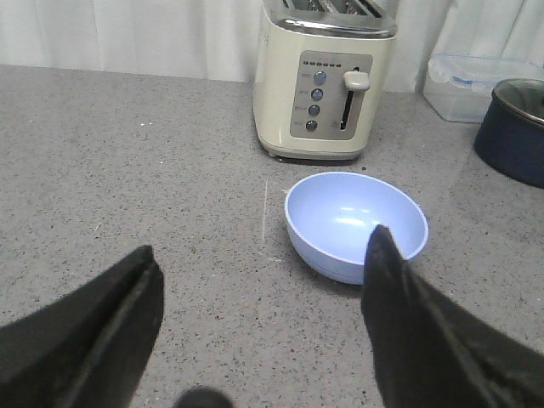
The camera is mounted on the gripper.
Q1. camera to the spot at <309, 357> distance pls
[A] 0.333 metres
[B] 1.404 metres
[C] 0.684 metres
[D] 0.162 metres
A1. [A]

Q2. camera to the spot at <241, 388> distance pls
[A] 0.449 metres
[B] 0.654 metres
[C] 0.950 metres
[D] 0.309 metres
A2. [D]

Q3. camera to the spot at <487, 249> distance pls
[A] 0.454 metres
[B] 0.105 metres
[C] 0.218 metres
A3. [A]

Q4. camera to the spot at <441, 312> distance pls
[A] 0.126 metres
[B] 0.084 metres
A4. [B]

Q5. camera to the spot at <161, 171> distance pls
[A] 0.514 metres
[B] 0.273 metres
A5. [A]

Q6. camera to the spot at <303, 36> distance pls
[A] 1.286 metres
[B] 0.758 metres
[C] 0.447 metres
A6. [C]

